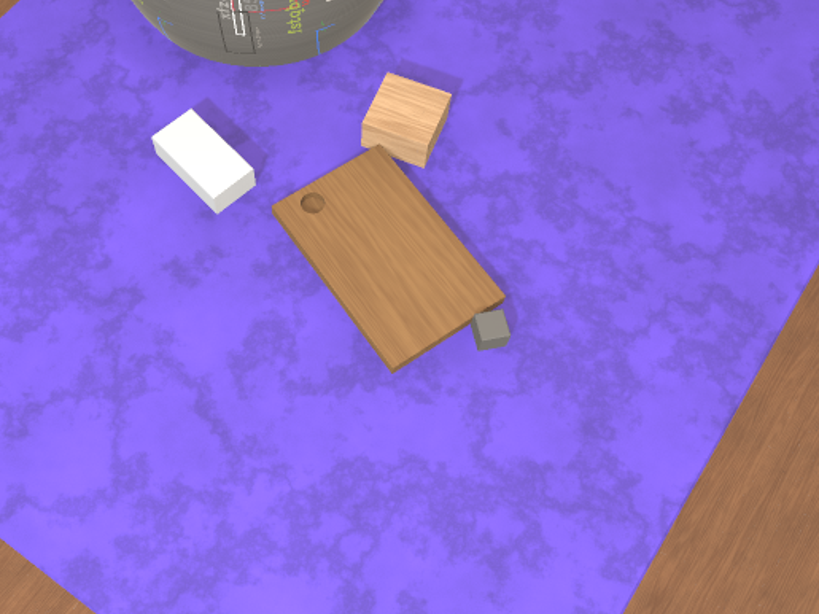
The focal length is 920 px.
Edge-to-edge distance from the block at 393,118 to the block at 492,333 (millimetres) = 135mm
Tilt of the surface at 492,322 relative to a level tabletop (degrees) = 0 degrees
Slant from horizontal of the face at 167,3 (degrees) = 86 degrees
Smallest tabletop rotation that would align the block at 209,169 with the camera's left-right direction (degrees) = 46 degrees
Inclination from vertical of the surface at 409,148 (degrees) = 1 degree
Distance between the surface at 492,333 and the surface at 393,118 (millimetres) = 183mm
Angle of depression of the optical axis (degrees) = 65 degrees
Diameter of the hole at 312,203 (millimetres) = 18mm
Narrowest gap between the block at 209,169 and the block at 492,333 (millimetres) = 195mm
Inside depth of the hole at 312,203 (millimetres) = 7mm
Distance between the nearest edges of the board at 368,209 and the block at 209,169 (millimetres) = 27mm
